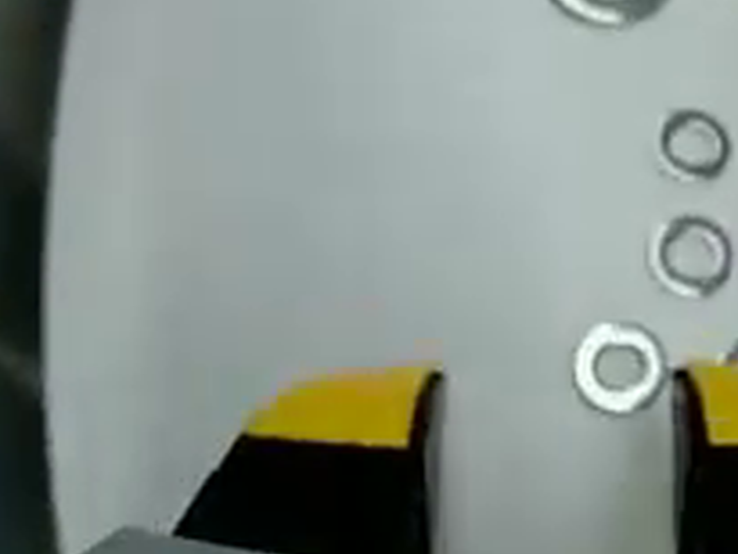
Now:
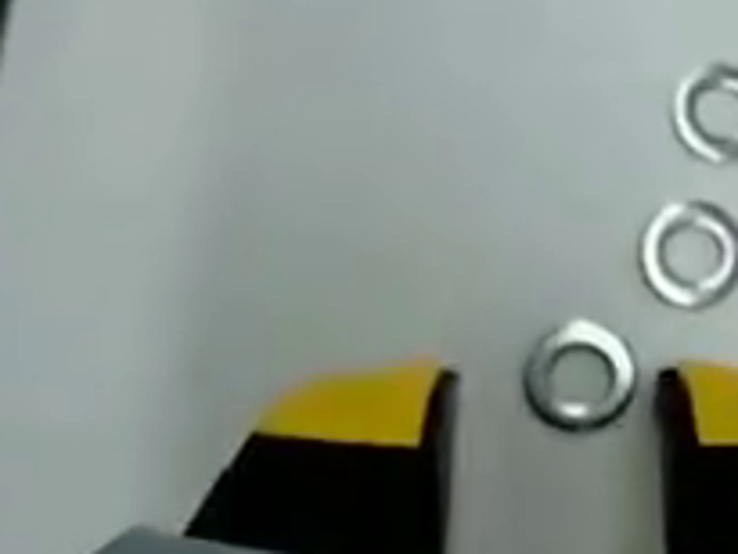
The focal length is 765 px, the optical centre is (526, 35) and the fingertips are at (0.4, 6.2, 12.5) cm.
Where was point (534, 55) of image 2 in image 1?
[529, 126]
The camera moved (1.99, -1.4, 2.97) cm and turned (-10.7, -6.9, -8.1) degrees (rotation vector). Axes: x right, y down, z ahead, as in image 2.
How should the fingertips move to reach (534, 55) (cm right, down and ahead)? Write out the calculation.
Match in image 1: (529, 126)
Lens distortion: small
Corrected for the turn = (529, 126) rotated by (10.7, 6.9, 8.1) degrees = (619, -11)
Disparity in x = 619 - 534 = 85 px
Pixels from centre = 619 - 526 = 93 px
Depth = (focal length · move right - pixels from centre · move ahead) / disparity = (765 · 1.99 - 93 · 2.97) / 85 = (1522.35 - 276.21) / 85 = 1246.14 / 85 = 14.7 cm
Right of the camera = (x - centre x) · depth / focal length = (534 - 526) · 14.7 / 765 = 0.2 cm
Down from the camera = (y - centre y) · depth / focal length = (55 - 35) · 14.7 / 765 = 0.4 cm
From the fingertips = (right, down, depth) - fingertips = (0.2, 0.4, 14.7) - (0.4, 6.2, 12.5) = (-0.2, -5.8, 2.2) cm
Is that point where the fingertips would close? no
